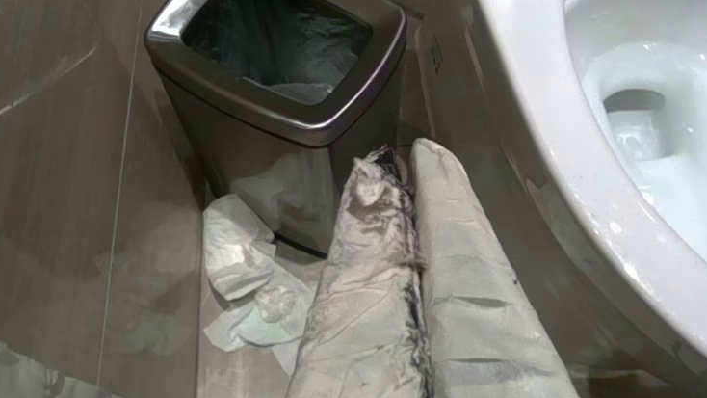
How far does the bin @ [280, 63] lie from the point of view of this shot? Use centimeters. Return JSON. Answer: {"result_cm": 79.4}
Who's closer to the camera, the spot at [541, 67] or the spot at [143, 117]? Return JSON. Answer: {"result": "spot at [541, 67]"}
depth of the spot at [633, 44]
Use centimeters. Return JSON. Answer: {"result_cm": 63.3}
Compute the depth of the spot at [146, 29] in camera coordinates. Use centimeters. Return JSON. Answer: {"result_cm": 63.9}
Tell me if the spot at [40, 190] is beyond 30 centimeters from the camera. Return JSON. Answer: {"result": true}
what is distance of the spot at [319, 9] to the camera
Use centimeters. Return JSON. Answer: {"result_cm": 68.0}
